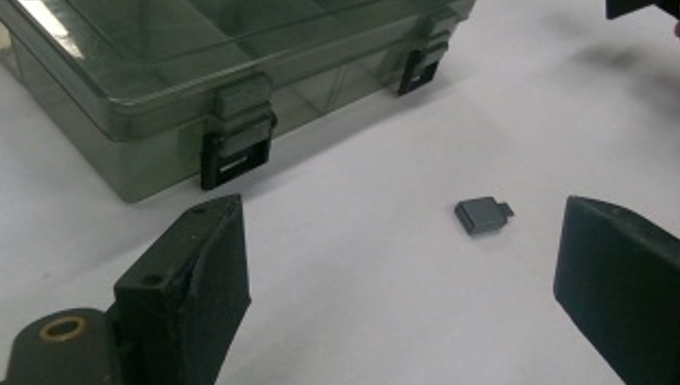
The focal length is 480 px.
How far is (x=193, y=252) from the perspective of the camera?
7.4 centimetres

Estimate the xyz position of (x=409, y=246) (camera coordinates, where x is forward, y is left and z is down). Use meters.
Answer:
(0.186, -0.028, 0.021)

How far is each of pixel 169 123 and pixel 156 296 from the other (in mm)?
88

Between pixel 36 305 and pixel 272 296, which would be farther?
pixel 272 296

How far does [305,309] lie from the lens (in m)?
0.15

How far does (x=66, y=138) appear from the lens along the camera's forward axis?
170mm

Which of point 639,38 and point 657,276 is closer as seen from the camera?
point 657,276

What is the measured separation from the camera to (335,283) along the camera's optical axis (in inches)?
6.47

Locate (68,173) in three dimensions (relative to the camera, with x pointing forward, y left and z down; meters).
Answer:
(0.162, 0.091, -0.006)

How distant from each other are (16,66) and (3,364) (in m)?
0.11

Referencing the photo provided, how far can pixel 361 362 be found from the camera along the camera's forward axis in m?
0.15

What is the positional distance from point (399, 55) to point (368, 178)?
0.209ft

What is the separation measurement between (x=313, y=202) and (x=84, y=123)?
8.1 cm

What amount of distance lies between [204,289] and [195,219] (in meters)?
0.02

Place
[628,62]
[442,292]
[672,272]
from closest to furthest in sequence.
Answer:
1. [672,272]
2. [442,292]
3. [628,62]

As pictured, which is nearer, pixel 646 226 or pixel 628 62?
pixel 646 226

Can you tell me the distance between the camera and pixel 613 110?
1.034ft

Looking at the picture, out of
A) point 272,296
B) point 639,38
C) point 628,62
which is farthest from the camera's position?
point 639,38

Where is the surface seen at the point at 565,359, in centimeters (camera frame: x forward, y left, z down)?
(17.3, -8.5, 6.3)

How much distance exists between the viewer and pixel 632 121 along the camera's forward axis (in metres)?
0.32

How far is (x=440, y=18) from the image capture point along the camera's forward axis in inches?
8.82

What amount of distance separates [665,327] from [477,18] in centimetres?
31.1

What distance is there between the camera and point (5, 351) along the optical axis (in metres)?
0.12
